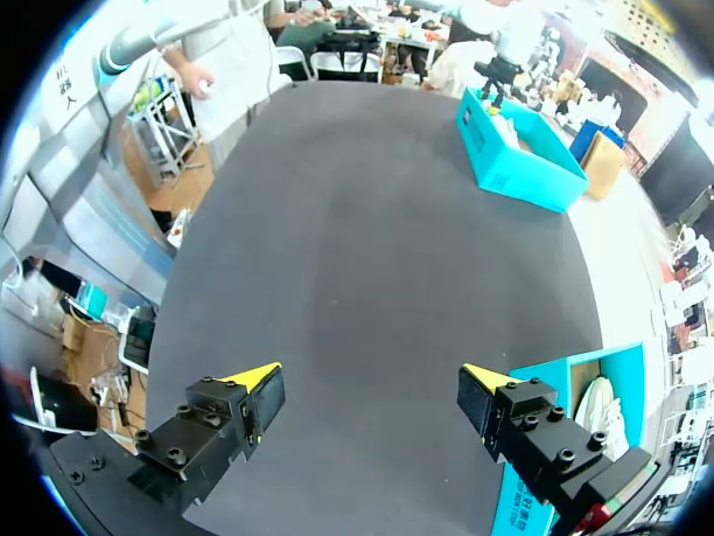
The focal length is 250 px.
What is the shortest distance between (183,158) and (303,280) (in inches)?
88.36

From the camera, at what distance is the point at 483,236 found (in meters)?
0.453

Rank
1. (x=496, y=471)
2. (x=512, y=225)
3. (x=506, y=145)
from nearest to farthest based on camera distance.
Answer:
1. (x=496, y=471)
2. (x=506, y=145)
3. (x=512, y=225)

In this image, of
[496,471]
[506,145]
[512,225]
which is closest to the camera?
[496,471]

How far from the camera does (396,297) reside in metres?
0.388

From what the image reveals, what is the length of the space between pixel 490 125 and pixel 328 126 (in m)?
0.424

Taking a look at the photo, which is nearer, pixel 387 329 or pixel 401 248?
pixel 387 329

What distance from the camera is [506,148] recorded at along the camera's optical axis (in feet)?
1.285

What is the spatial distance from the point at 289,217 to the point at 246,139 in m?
0.354

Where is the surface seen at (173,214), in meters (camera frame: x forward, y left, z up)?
(1.400, 1.349, 0.406)

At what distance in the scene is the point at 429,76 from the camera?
0.994m

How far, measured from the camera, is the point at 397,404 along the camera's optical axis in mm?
313

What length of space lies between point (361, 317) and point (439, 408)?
0.615 ft

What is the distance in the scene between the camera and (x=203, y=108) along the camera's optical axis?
2.113 feet

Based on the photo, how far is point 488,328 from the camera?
0.366 metres

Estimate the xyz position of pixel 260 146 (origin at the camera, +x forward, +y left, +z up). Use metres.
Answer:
(0.563, 0.259, 0.324)

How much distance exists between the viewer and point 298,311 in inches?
14.70

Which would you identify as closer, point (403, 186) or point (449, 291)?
point (449, 291)

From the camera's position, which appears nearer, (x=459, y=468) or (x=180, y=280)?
(x=459, y=468)

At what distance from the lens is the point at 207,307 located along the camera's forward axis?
368 millimetres

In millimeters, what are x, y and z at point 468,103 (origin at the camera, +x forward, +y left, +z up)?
(551, -317, 492)

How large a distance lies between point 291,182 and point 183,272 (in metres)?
0.292

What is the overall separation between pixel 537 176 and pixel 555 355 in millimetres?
397
